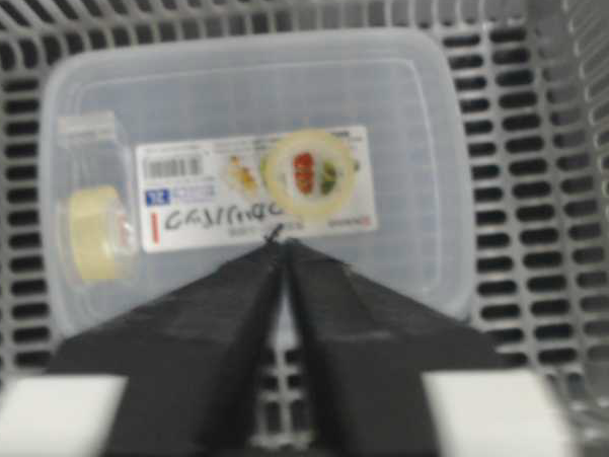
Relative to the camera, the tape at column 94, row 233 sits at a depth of 0.278 m.
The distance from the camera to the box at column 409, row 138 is 0.320 m.
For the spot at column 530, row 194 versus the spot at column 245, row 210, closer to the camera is the spot at column 245, row 210.
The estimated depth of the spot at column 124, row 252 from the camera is 0.290 m.
